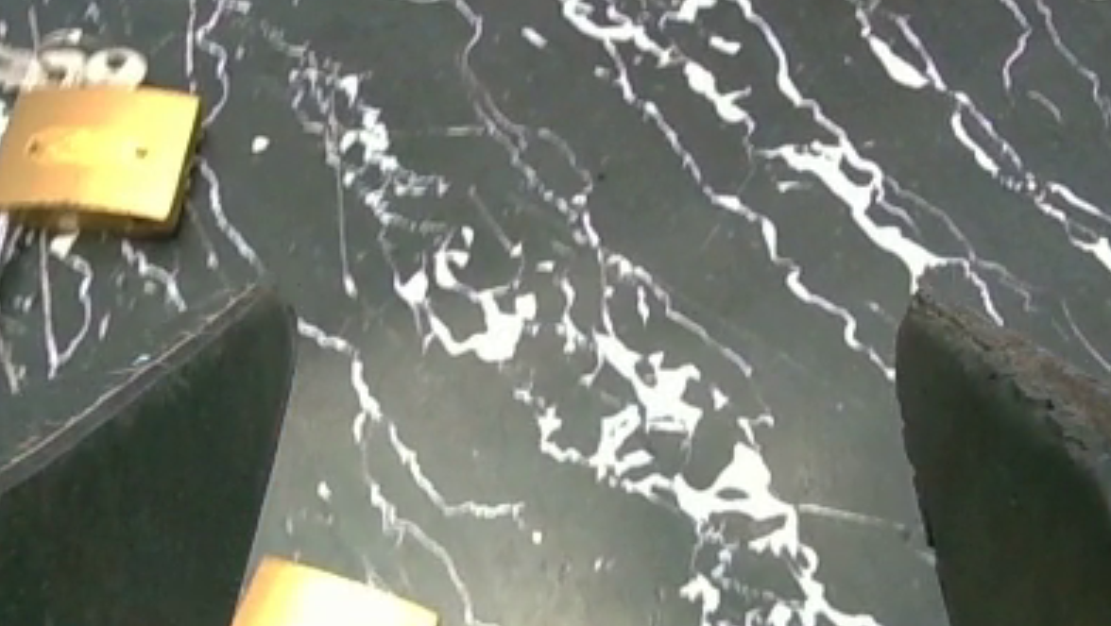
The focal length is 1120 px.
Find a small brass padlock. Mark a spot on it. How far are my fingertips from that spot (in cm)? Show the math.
Where the fingertips would meet: pixel (586, 319), depth ≈ 14.9 cm
Small brass padlock: pixel (94, 157), depth ≈ 33.3 cm
Ahead = object depth - fingertip depth = 33.3 - 14.9 = 18.4 cm
Right of the fingertips ≈ -15.0 cm
Down from the fingertips ≈ -2.5 cm
Distance = √(ahead² + right² + down²) = √(18.4² + (-15.0)² + (-2.5)²) = 23.9 cm
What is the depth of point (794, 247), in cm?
36.0
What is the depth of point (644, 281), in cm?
34.7
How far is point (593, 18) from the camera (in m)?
0.406
